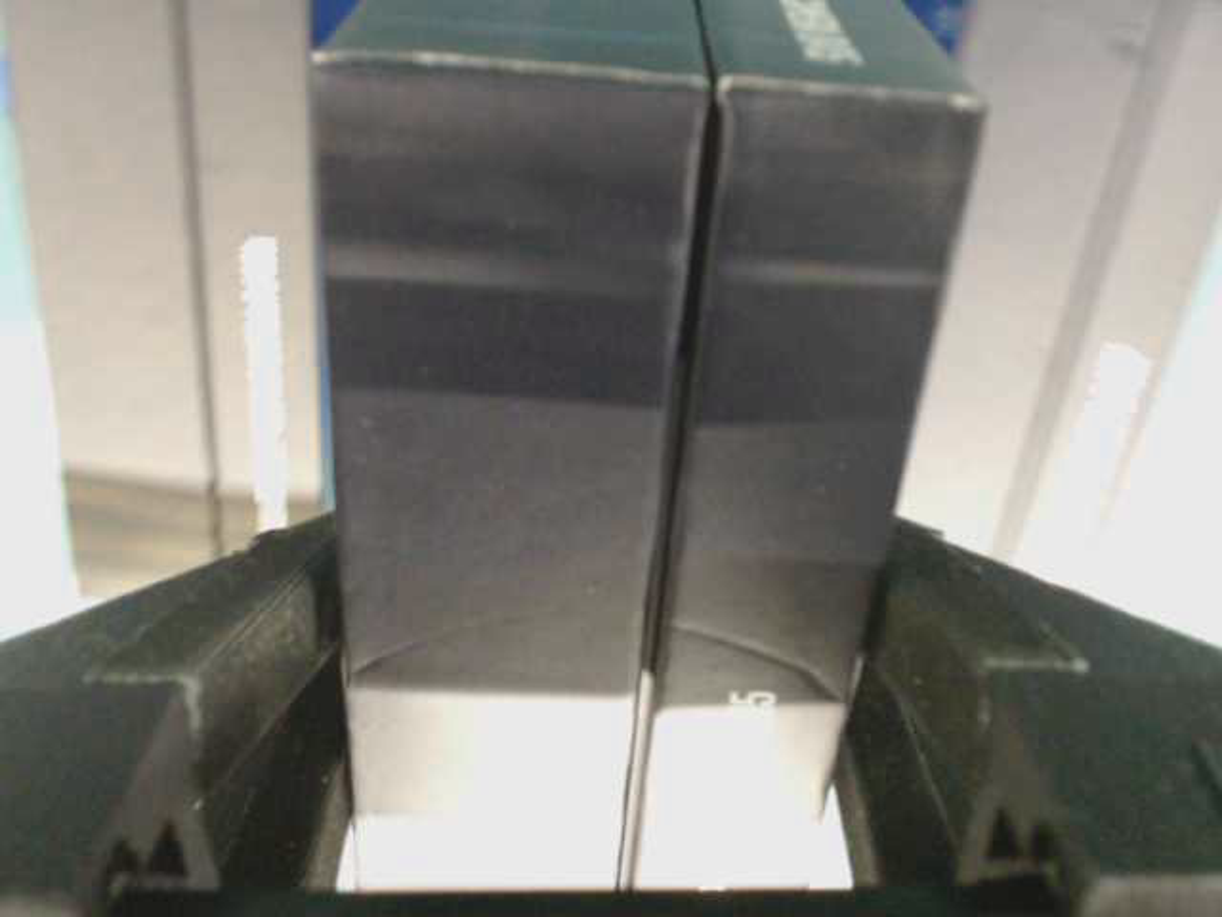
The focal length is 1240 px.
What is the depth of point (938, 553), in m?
0.12
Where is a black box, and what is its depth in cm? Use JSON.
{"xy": [510, 142], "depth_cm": 8.9}
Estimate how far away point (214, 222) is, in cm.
21.2
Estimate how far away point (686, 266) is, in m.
0.10
